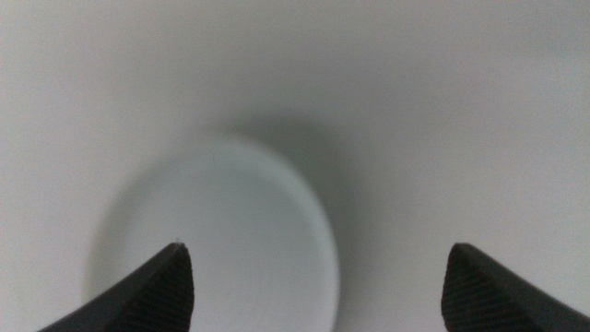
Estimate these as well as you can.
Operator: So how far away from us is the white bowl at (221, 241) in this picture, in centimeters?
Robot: 29 cm
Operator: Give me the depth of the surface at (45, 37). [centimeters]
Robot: 38 cm
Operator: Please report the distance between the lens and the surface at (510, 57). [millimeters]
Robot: 258 mm
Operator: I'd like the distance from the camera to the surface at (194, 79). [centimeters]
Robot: 32 cm
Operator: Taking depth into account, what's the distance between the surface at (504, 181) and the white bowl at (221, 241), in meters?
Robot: 0.18 m
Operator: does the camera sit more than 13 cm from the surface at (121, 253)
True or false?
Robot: true
